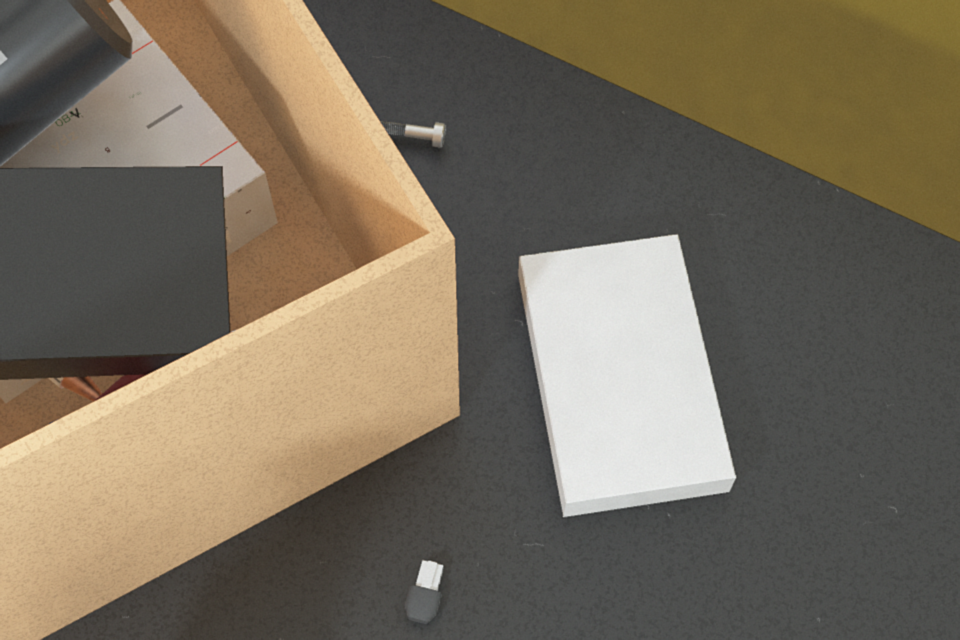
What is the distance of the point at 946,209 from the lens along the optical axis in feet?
4.368

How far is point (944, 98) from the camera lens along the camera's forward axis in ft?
3.970

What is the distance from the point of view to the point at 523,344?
90.1cm

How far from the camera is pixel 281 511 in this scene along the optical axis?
2.815ft

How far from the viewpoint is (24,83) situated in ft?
2.620

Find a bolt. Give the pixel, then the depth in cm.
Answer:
(418, 132), 95.0 cm

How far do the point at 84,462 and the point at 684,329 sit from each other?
361 mm

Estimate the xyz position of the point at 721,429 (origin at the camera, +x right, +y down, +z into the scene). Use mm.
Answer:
(135, 61, 851)

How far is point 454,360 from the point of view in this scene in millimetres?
807

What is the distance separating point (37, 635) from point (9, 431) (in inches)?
4.86

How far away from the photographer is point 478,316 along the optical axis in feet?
2.982

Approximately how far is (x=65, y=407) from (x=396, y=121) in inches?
10.68

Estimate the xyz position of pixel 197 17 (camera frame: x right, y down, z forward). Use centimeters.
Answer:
(-18.5, -19.8, 99.5)

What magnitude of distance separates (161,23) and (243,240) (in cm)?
17.6

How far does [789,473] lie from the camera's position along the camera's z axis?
0.868 meters

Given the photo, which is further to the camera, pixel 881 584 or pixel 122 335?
pixel 881 584

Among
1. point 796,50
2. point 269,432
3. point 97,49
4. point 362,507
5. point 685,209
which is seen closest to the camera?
point 269,432

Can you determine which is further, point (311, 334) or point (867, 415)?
point (867, 415)
